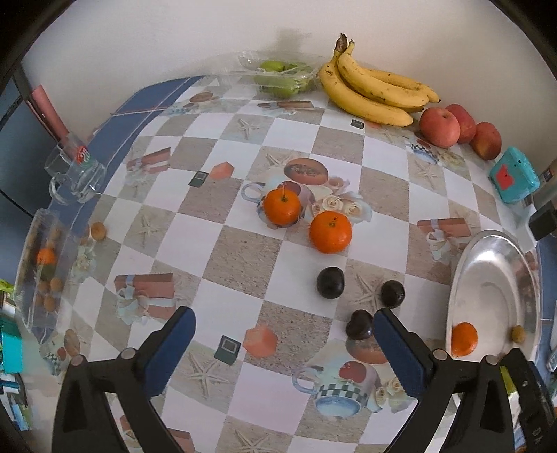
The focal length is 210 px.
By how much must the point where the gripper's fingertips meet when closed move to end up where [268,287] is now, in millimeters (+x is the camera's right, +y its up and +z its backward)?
(-13, -5, -69)

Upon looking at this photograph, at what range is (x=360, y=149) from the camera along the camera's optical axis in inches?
10.10

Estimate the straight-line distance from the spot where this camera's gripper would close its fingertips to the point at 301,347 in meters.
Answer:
0.08

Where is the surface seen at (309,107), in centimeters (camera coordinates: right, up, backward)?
(4.5, 22.6, -29.9)

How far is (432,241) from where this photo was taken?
0.21 meters

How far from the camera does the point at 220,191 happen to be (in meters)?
0.24

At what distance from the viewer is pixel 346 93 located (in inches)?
10.43

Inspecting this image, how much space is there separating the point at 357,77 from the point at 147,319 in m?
0.43

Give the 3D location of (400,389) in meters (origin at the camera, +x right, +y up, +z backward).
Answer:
(0.118, -0.143, -0.153)

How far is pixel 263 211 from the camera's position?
0.756 feet

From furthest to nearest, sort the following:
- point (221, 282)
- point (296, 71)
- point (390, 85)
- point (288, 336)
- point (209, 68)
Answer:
1. point (209, 68)
2. point (296, 71)
3. point (390, 85)
4. point (221, 282)
5. point (288, 336)

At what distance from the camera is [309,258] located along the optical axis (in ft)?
0.69

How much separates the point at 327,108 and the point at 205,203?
0.826ft

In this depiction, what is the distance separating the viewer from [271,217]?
208 millimetres

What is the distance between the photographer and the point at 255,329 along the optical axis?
185 mm

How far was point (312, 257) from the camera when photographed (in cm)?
20.9

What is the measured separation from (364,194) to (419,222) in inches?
2.99

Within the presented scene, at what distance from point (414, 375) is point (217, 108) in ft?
1.37

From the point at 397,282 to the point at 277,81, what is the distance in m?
0.34

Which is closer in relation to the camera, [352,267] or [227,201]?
[352,267]

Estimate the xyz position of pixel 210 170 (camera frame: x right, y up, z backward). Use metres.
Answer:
(-0.094, 0.098, -0.256)

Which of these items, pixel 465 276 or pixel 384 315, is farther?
pixel 465 276

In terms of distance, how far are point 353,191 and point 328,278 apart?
0.383 feet

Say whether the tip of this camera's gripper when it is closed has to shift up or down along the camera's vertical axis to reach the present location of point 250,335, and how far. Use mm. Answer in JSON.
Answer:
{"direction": "down", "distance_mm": 48}

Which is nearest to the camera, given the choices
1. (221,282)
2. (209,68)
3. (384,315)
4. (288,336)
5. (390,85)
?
(384,315)

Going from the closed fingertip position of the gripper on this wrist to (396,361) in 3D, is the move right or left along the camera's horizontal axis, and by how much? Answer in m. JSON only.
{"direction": "right", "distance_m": 0.053}

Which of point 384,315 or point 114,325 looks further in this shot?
point 114,325
